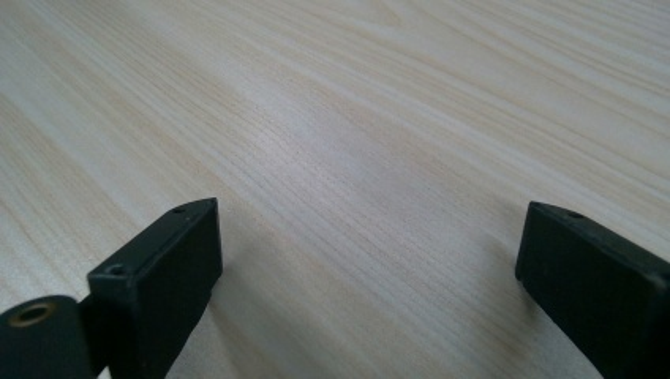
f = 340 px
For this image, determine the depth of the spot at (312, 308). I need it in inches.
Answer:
That's 3.9 in.
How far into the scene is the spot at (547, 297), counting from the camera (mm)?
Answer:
Roughly 79 mm.
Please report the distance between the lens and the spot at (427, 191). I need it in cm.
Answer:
Roughly 11.5 cm from the viewpoint.
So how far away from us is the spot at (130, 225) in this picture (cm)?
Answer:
Its depth is about 11.0 cm.
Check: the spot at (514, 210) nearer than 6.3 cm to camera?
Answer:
No
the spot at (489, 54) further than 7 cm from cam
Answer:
Yes
